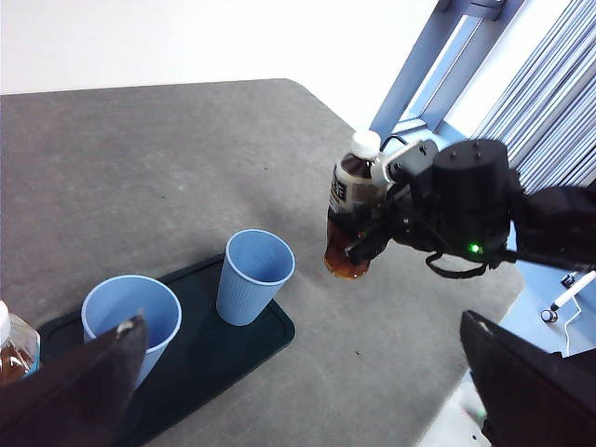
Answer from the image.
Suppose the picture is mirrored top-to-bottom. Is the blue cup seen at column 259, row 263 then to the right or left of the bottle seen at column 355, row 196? left
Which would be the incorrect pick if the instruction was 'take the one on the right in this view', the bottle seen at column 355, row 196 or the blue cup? the blue cup
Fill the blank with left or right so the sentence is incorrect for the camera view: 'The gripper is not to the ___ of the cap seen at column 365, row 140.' left
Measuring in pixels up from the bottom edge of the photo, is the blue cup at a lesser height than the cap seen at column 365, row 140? yes
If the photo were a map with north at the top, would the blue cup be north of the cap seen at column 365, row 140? no
